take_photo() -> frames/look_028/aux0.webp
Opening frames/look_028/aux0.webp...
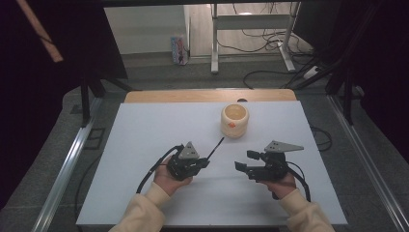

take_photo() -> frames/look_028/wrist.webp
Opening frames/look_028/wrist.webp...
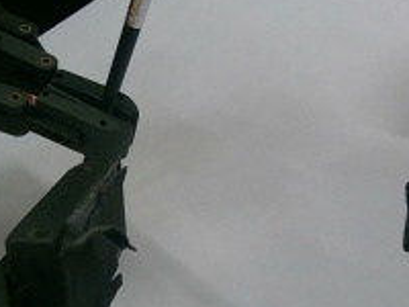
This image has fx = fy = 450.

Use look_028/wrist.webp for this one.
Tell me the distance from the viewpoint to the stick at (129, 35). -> 15.7 cm or so.
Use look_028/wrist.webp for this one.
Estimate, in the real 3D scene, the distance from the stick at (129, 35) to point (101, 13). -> My estimate is 39.9 cm.
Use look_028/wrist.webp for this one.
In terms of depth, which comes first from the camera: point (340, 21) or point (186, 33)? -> It's point (340, 21).
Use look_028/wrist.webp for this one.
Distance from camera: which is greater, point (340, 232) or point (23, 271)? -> Point (340, 232) is further away.
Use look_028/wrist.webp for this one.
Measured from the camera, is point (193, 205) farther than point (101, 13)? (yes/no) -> No.
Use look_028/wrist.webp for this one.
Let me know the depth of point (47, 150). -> Maybe 35.8 cm.
